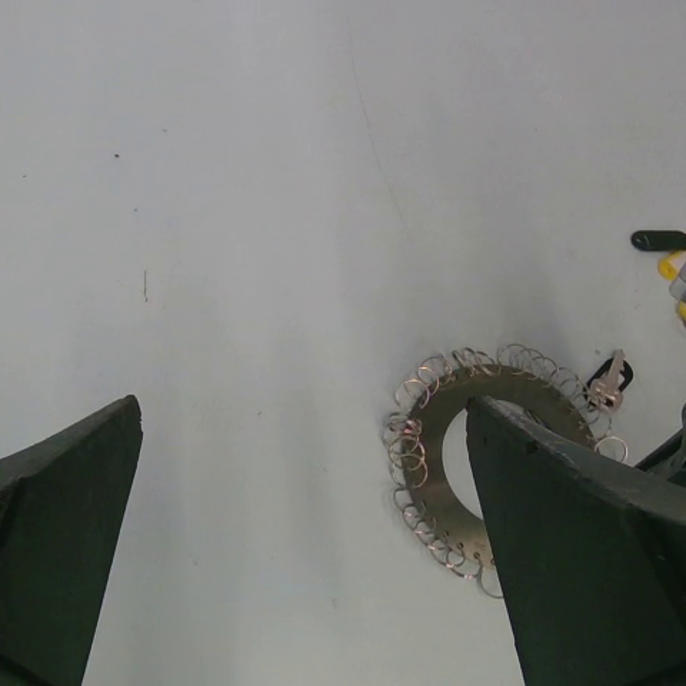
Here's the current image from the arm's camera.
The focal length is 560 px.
- Determine the left-right offset of the small silver key at (606, 396) from the fingertips. Use inches.
- Right: 8.6 inches.
- Going 3.1 inches along the direction the fingers point: short of the small silver key at (606, 396) still? (Y/N)
- Y.
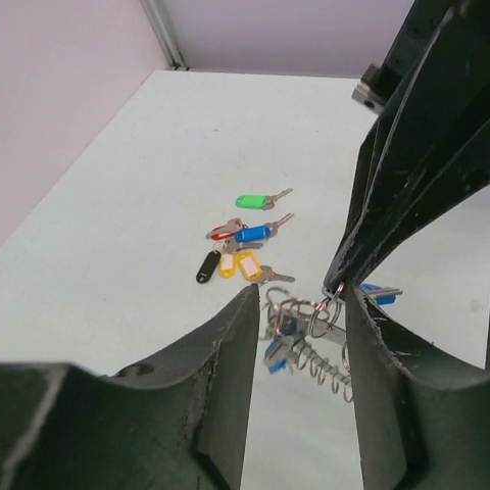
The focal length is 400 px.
- Determine the left-right offset of the blue-tagged key at (255, 234) from the fingertips. Use inches.
- Left: 2.5 inches.
- Going 5 inches along the direction the fingers point: short of the yellow-tagged key at (248, 264) still? (Y/N)
- Y.
